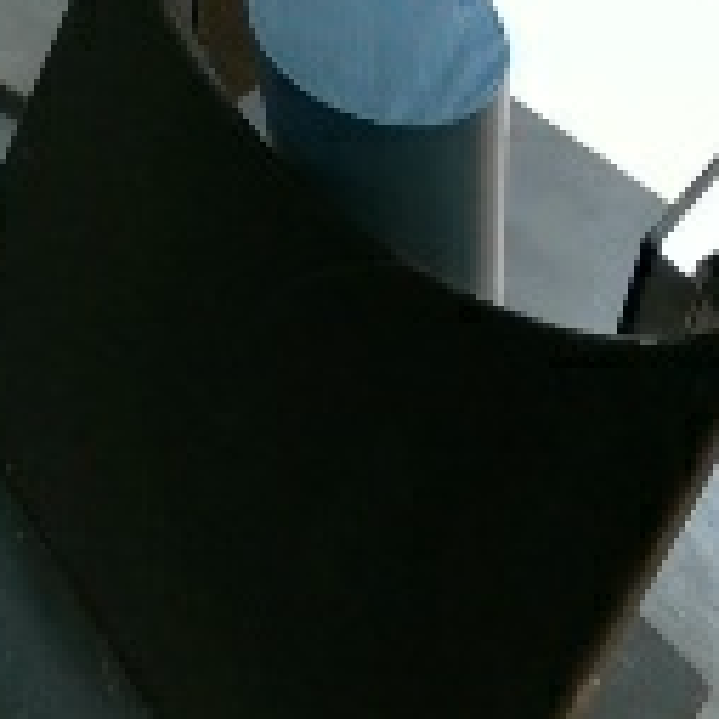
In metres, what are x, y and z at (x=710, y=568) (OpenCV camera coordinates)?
(0.131, 0.059, 0.330)

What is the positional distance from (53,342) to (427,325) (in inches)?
2.65

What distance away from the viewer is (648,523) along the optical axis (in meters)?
0.093

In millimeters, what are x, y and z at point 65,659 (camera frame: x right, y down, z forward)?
(-39, 30, 116)

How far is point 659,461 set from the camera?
0.094 m

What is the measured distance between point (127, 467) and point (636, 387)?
74 millimetres

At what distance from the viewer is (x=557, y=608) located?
0.317 feet

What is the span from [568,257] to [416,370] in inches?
13.42

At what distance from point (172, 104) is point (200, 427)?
0.039 m

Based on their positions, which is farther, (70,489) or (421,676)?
(70,489)

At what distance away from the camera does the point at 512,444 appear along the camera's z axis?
102mm

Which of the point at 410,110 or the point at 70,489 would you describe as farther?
the point at 70,489

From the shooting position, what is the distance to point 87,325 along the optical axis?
140 millimetres

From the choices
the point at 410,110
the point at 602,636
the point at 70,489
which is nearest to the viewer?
the point at 602,636

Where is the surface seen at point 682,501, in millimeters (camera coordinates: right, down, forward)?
(34, 11, 93)

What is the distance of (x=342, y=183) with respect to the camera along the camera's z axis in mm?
120

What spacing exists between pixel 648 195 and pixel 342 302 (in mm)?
388

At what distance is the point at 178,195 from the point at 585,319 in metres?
0.305

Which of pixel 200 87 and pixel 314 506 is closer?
pixel 314 506

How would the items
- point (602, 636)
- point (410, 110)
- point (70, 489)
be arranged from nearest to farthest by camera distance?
point (602, 636), point (410, 110), point (70, 489)

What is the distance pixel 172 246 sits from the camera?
0.132 m

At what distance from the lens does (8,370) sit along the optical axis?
0.485 feet

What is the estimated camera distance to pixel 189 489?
0.409 ft
